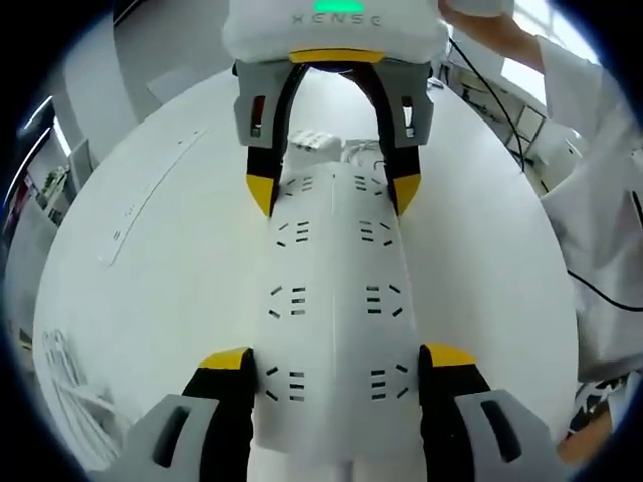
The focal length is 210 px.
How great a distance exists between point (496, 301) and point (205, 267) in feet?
0.81

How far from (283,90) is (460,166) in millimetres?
241

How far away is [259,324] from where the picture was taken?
10.5cm

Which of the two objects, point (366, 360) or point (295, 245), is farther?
point (295, 245)

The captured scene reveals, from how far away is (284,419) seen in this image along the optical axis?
0.256 ft

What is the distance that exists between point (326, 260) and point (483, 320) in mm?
134

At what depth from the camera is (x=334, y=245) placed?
121mm

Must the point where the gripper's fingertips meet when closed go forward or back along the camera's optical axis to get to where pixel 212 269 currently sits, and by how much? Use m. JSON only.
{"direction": "forward", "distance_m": 0.031}

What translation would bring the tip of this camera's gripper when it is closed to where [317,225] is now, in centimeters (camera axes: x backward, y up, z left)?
(-0.4, 6.6, 0.5)

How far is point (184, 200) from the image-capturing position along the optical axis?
0.650ft

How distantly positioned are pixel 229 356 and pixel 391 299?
8.9cm

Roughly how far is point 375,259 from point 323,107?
0.32 meters

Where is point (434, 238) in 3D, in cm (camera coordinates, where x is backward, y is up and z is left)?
(-16.7, 1.0, -9.0)

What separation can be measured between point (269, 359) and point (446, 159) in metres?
0.29

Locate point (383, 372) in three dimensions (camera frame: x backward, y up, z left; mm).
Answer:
(-90, -59, -26)

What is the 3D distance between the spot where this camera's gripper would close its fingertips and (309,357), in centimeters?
3.4

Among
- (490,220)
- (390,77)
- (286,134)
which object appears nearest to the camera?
(390,77)

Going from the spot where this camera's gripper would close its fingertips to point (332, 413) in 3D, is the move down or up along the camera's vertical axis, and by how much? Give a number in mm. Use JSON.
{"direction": "down", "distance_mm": 26}

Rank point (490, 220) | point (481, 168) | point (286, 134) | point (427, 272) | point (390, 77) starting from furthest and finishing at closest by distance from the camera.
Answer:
1. point (481, 168)
2. point (490, 220)
3. point (427, 272)
4. point (286, 134)
5. point (390, 77)

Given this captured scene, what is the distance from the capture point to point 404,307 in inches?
4.28

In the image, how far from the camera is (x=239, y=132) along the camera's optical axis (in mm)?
104

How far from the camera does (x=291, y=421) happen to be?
7.7 cm

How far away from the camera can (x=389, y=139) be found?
0.12m

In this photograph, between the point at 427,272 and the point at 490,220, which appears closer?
the point at 427,272

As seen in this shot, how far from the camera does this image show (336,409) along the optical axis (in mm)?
79

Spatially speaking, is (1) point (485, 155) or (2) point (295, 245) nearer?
(2) point (295, 245)

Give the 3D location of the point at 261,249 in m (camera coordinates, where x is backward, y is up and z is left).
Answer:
(-0.164, 0.001, 0.055)
